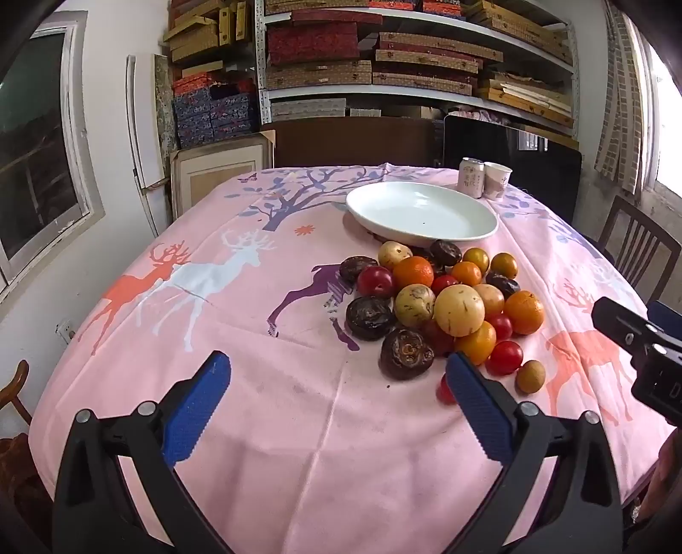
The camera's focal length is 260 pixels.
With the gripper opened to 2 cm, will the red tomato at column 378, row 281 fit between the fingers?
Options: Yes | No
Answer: No
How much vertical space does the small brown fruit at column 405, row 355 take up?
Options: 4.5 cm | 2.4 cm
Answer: 2.4 cm
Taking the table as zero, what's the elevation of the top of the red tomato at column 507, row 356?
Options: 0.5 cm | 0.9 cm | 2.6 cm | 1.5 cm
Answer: 2.6 cm
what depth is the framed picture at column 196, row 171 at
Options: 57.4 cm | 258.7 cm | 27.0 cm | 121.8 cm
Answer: 121.8 cm
